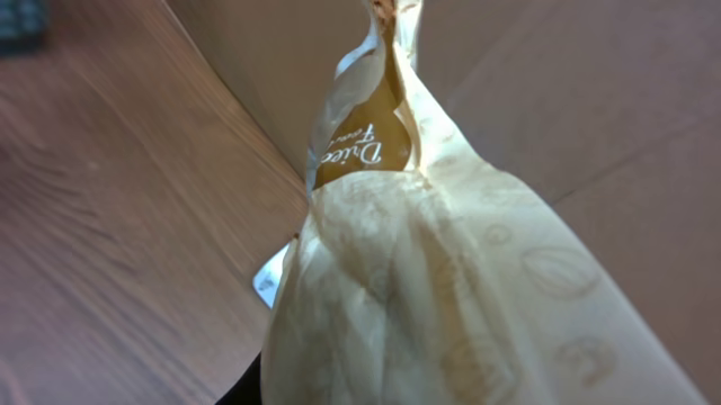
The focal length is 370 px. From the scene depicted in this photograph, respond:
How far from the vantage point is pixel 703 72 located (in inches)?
9.11

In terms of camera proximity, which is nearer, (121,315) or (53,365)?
(53,365)

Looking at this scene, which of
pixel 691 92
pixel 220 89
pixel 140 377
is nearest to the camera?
pixel 691 92

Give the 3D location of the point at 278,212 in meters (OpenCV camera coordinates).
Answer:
(-0.112, 0.016, 0.521)

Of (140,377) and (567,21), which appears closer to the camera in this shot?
(567,21)

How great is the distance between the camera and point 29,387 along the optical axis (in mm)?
318

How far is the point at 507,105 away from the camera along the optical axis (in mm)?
317

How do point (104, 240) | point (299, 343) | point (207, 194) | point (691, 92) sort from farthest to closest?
point (207, 194) > point (104, 240) > point (691, 92) > point (299, 343)

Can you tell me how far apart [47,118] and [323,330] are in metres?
0.55

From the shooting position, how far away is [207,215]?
472 millimetres

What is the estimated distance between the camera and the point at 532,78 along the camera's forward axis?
29.5cm

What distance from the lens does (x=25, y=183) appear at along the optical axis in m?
0.40

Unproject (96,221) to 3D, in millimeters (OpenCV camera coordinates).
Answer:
(-296, 23, 411)

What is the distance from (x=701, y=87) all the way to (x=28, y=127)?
647 mm

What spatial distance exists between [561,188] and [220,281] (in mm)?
378

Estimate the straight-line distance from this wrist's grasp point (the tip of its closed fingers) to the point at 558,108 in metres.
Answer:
0.28

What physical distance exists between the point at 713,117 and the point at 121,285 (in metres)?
0.53

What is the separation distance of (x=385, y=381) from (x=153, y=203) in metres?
0.46

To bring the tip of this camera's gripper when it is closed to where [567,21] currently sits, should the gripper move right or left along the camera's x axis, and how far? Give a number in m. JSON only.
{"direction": "right", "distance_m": 0.153}

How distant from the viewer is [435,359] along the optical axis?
0.06m

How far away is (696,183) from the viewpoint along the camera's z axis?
0.856 ft

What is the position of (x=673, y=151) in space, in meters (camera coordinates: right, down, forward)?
(0.227, -0.036, 0.260)

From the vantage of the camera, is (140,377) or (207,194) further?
(207,194)

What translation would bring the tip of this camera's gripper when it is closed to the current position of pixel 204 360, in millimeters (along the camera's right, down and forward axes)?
(-162, 135, 291)

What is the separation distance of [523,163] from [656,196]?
10.0 cm

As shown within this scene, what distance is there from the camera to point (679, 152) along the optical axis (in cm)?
25.8

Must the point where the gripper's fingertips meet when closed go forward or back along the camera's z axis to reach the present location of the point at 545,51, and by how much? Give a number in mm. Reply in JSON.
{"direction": "forward", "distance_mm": 185}
